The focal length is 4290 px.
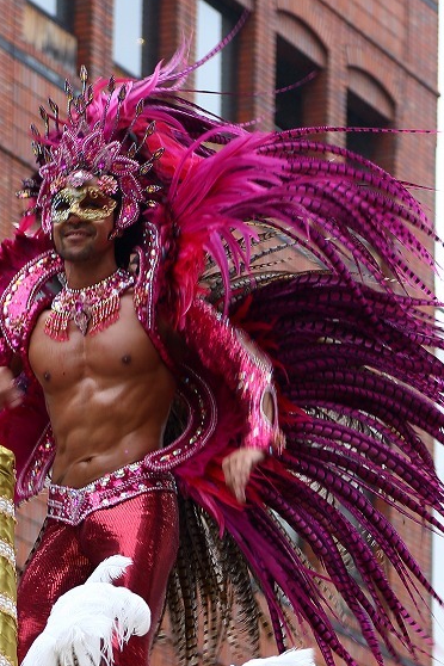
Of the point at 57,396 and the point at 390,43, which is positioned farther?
the point at 390,43

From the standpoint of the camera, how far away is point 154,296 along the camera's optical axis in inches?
563

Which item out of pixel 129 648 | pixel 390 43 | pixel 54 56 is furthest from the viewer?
pixel 390 43

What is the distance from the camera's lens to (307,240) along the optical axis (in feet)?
47.5

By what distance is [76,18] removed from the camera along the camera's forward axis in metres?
34.1

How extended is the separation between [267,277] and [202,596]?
1147 mm

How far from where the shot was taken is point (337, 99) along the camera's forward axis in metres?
38.9

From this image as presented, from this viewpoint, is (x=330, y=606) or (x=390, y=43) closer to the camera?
(x=330, y=606)

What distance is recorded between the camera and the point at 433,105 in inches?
1648

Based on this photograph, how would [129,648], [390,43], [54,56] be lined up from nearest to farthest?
[129,648], [54,56], [390,43]

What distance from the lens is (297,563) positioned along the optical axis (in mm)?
14958

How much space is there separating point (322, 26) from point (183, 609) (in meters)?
24.6

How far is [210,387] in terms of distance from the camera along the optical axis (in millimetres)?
14588

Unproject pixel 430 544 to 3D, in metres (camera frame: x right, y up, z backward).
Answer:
(1.96, -1.99, -40.33)

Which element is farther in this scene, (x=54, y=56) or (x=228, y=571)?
(x=54, y=56)

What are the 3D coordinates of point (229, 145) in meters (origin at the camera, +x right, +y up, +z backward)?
(0.03, 0.64, -14.65)

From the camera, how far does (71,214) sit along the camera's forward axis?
1438 cm

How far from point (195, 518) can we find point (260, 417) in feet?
3.55

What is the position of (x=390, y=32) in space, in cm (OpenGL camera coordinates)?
(162, 288, -4114)

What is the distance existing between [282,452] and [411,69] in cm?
2659

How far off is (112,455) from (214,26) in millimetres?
23369

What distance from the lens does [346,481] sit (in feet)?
49.2

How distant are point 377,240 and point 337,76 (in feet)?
80.5
